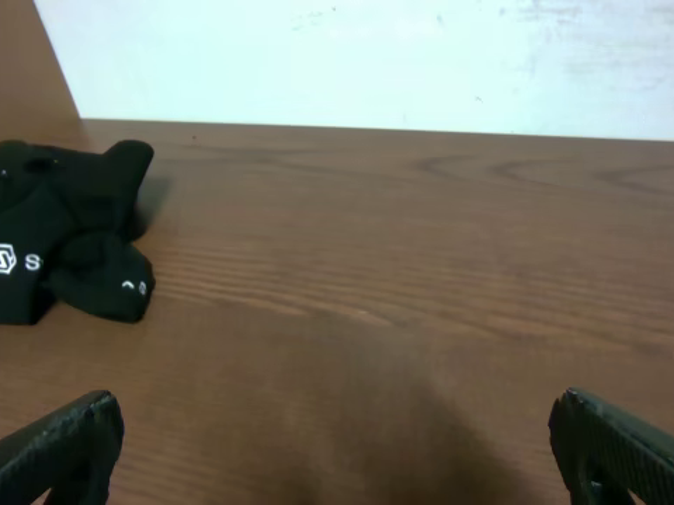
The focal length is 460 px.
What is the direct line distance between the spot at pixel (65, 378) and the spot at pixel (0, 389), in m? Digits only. 0.041
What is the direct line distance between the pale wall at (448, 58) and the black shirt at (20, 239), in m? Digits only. 0.474
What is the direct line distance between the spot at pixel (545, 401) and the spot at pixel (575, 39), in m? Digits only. 0.421
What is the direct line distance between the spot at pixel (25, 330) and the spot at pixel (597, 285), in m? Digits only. 0.435
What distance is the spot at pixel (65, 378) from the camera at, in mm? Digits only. 302
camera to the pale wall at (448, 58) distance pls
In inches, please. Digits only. 21.2
